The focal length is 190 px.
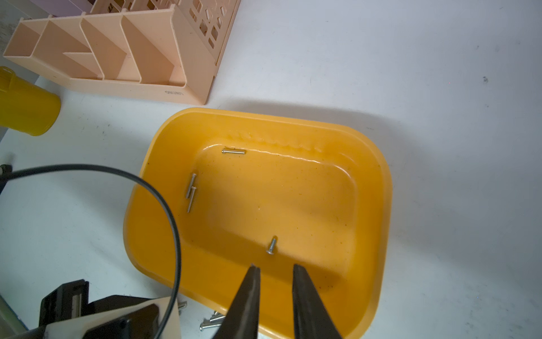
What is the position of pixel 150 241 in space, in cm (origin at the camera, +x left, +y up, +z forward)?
(13.2, -7.4, 20.8)

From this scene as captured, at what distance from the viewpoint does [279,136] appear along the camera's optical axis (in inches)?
8.19

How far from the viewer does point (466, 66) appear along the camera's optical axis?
21.2cm

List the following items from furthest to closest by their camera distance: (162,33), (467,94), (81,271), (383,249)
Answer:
(81,271)
(162,33)
(467,94)
(383,249)

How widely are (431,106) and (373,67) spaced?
0.079m

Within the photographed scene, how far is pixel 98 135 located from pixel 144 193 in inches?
8.64

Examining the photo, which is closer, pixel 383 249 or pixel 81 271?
pixel 383 249

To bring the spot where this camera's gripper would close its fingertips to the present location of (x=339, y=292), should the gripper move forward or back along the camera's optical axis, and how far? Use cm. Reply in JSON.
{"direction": "forward", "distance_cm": 9.4}

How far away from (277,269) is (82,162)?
14.69 inches

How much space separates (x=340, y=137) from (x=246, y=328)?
0.150m

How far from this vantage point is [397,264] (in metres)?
0.186

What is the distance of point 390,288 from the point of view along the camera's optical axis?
0.601 feet

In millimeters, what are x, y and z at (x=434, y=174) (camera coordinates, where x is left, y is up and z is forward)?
(-169, -6, 196)

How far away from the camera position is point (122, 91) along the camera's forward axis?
309 mm

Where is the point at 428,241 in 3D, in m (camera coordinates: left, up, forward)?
(-0.153, -0.066, 0.184)

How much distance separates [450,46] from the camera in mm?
222

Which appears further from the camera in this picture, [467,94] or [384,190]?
[467,94]

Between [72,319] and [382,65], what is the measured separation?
0.375 meters

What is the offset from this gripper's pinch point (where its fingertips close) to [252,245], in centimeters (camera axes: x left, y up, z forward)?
(2.2, -3.3, 12.6)

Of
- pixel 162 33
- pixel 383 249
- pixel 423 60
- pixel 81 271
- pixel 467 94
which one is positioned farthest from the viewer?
pixel 81 271

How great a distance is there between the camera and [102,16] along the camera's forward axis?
0.247m

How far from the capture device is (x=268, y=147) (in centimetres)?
24.0

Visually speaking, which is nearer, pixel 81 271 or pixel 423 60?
pixel 423 60

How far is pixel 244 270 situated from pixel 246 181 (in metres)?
0.096

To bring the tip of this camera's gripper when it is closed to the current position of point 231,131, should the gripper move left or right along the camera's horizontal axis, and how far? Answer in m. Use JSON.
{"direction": "left", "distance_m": 0.048}

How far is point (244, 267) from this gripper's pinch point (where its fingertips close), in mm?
138

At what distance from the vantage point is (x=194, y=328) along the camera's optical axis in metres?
0.218
